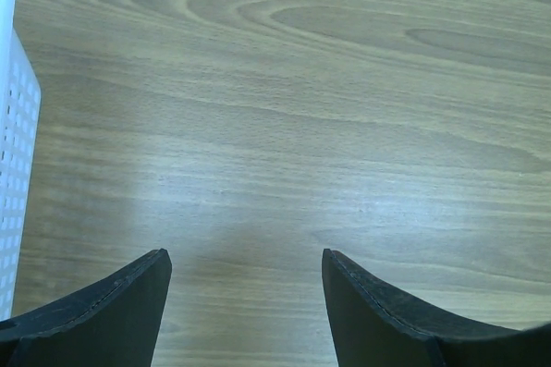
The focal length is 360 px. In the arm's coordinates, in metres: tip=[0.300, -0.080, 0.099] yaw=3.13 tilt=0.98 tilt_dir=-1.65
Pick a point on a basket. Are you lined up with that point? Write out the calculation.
Basket: pixel (1, 94)
Where the gripper would land, going straight down: (237, 254)
Error right in the picture ~ -0.088 m
Error up in the picture ~ 0.059 m
Picture right, in the arm's axes = (cos(yaw), sin(yaw)) = (cos(3.13), sin(3.13)) = (-1.000, 0.012)
Picture up, in the arm's axes = (-sin(yaw), cos(yaw)) = (-0.012, -1.000)
Move = error right * picture right + error up * picture up = -0.088 * (-1.000, 0.012) + 0.059 * (-0.012, -1.000) = (0.087, -0.060) m
Target = tip + move = (0.300, -0.080) + (0.087, -0.060) = (0.387, -0.140) m
Distance to move = sqrt(0.087**2 + (-0.060)**2) = 0.106 m
Lined up (within 0.02 m)? 0.106 >= 0.02, so no
